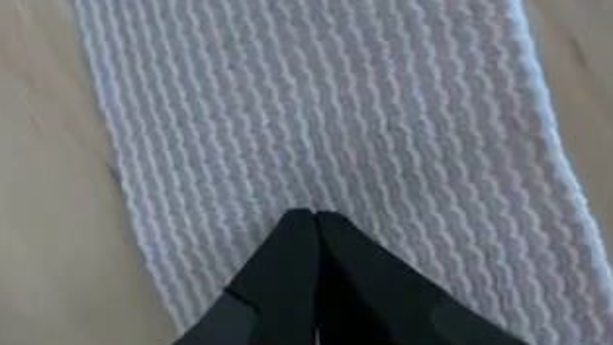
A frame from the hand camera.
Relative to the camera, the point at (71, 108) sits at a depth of 11.9 cm.
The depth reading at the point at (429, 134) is 10.3 cm.
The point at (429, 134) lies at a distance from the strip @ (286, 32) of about 2.9 cm.
